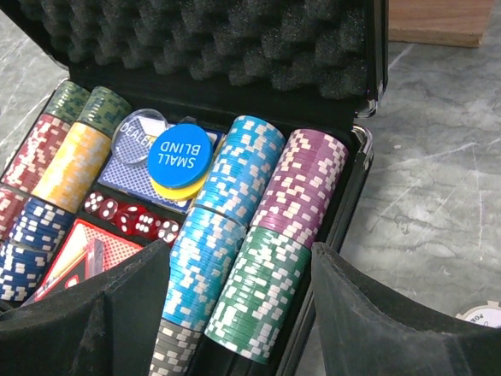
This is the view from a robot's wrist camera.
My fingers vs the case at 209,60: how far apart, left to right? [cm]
left by 2.5 centimeters

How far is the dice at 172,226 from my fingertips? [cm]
11.9 centimeters

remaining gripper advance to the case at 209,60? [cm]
16.0 centimeters

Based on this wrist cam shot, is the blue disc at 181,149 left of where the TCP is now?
yes

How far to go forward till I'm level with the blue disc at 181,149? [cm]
11.6 centimeters

